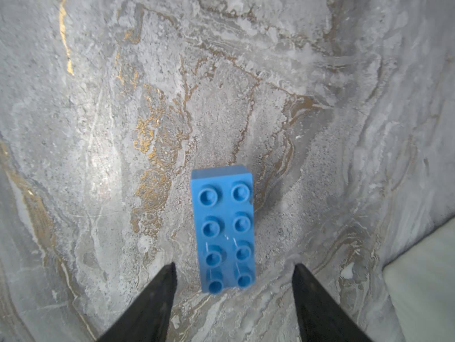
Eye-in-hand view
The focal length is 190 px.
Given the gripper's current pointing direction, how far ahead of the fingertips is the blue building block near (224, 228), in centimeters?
approximately 1.4 cm
